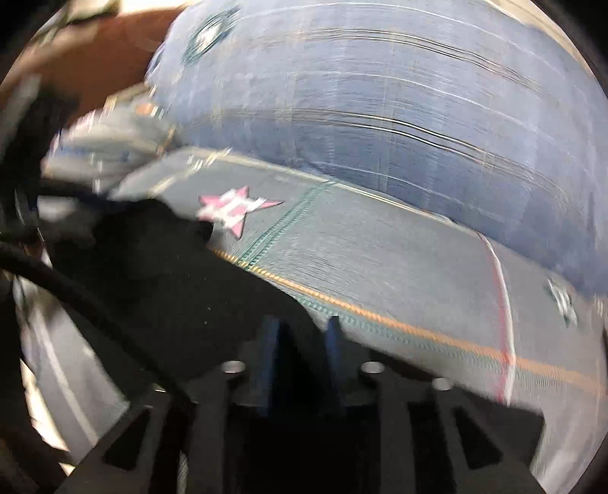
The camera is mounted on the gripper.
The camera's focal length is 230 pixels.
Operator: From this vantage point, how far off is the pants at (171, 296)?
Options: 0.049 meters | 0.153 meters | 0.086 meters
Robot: 0.153 meters
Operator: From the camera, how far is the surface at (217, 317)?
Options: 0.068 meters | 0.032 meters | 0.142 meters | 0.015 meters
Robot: 0.142 meters
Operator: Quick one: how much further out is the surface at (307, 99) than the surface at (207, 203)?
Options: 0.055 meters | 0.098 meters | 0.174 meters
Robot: 0.055 meters
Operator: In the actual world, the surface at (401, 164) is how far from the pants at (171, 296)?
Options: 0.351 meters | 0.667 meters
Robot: 0.351 meters
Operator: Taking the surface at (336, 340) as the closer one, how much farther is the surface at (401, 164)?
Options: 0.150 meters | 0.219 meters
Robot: 0.219 meters
